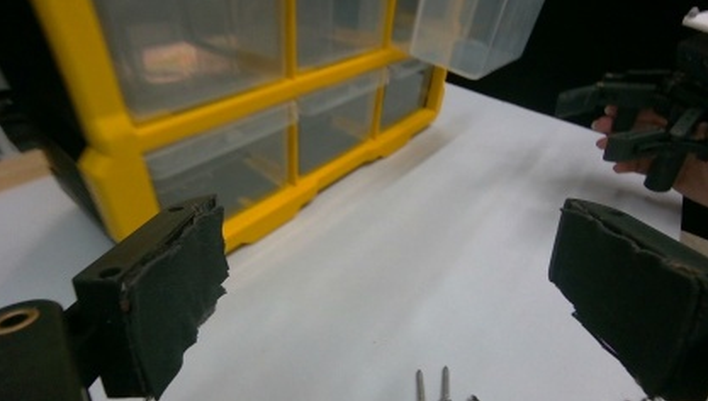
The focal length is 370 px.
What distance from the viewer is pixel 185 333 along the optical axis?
0.08m

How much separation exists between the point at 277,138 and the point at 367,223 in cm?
11.1

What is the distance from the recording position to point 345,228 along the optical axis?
0.33 m

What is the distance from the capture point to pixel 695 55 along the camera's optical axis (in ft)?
1.02

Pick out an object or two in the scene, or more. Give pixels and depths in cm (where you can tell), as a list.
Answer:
- organizer [248,124]: 24.7 cm
- clear drawer [477,29]

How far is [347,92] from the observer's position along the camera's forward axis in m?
0.32

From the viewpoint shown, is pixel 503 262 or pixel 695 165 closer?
pixel 503 262

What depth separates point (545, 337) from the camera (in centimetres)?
26.0

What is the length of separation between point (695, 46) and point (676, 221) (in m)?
0.17

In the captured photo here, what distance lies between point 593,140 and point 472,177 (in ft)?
0.73

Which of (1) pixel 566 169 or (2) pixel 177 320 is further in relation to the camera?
(1) pixel 566 169

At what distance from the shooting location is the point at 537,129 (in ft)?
1.70

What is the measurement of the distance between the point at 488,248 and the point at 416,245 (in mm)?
64

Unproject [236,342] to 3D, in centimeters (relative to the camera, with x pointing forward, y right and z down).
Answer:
(23.6, -7.5, 9.1)

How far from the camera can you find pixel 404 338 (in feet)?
0.81

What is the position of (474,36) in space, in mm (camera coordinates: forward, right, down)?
(302, 99, -135)

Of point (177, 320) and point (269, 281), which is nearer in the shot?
point (177, 320)

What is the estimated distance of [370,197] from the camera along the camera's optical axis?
367mm
